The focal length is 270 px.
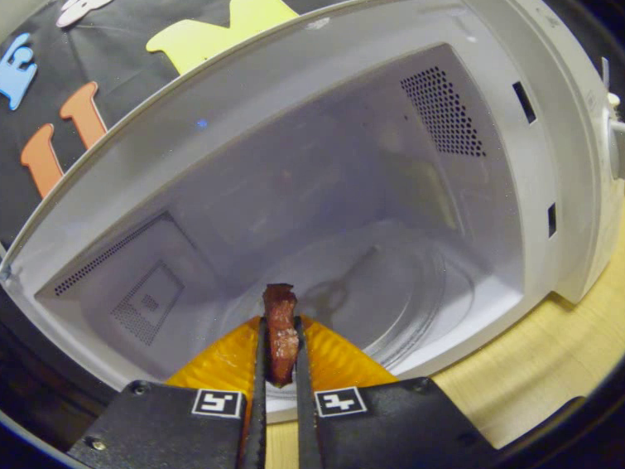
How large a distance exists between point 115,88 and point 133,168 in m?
0.582

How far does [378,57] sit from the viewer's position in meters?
0.061

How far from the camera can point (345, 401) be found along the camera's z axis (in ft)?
0.214

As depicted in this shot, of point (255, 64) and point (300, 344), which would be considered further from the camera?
point (300, 344)

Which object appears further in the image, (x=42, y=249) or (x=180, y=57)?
(x=180, y=57)

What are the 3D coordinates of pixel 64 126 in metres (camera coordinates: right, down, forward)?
(-0.585, -0.289, 0.372)

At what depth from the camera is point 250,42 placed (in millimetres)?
55

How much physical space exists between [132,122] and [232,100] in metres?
0.032

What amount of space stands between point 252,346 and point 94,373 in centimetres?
10.2

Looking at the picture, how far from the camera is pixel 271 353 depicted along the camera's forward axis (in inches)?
4.19

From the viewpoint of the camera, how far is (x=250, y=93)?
6.2cm

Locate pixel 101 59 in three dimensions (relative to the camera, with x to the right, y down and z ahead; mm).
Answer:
(-477, -468, 335)

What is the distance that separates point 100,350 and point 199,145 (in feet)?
0.490

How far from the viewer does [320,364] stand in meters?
0.095

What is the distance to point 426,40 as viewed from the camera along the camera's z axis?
0.059 meters

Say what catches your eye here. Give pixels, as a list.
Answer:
- round glass turntable (399, 291)

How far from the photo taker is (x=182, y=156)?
0.067 m
